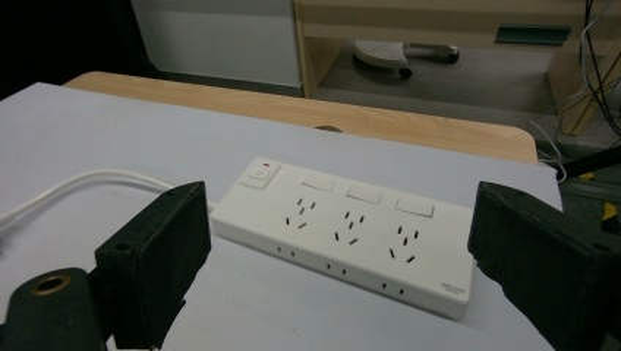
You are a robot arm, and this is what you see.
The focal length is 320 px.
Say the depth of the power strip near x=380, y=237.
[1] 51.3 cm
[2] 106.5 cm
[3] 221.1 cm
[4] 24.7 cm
[4] 24.7 cm
